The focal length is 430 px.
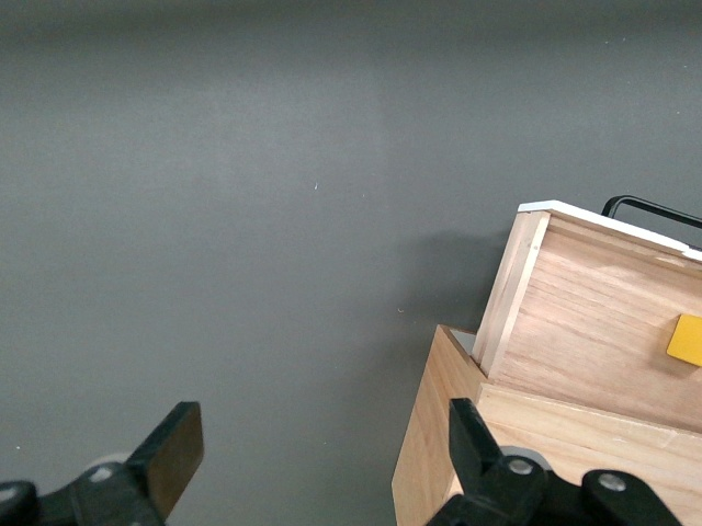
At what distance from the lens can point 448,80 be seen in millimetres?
543

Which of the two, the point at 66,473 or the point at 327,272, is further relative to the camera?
the point at 66,473

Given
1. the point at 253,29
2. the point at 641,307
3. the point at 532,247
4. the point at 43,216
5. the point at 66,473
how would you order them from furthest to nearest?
the point at 66,473, the point at 43,216, the point at 253,29, the point at 641,307, the point at 532,247

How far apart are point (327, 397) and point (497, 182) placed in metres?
0.382

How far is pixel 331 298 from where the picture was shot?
590 mm

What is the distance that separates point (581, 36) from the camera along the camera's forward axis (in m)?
0.536

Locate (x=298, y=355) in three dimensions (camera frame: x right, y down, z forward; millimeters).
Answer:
(-79, 125, 604)

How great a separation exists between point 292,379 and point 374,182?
0.301 meters

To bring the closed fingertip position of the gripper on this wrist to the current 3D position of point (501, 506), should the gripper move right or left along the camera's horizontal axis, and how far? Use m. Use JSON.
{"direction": "right", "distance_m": 0.041}

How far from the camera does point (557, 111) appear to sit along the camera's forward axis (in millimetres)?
550

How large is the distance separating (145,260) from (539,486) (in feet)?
1.925

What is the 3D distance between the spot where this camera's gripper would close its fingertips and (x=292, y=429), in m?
0.498

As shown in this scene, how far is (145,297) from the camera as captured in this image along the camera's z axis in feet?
1.932

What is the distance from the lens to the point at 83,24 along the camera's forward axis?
0.529 m

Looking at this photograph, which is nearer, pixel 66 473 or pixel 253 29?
pixel 253 29

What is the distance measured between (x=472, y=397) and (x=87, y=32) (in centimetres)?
62.9

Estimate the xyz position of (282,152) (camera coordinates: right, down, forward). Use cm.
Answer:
(-9.4, -15.1, 55.7)

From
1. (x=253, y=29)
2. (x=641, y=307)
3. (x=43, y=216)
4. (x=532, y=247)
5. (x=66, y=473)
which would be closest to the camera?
(x=532, y=247)

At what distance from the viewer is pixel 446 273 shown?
0.585 m

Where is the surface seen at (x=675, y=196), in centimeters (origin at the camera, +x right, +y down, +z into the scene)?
(43.4, -9.6, 57.0)

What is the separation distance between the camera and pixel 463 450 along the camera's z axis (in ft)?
0.434

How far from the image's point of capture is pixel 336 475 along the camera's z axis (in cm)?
63.6

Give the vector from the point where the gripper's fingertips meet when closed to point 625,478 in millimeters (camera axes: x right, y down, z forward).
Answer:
(73, -14, -67)

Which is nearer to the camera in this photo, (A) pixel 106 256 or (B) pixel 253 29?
(B) pixel 253 29

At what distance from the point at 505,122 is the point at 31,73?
0.612m

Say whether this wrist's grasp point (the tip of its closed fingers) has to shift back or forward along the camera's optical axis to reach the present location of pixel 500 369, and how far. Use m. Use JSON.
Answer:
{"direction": "forward", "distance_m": 0.302}

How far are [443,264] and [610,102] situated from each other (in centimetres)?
30.1
